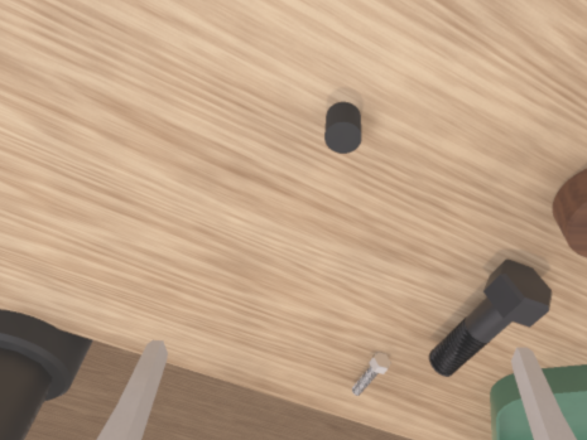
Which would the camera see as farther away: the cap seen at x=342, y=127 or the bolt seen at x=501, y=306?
the bolt

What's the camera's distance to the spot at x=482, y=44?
~187mm

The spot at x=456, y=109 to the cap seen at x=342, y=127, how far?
~55mm

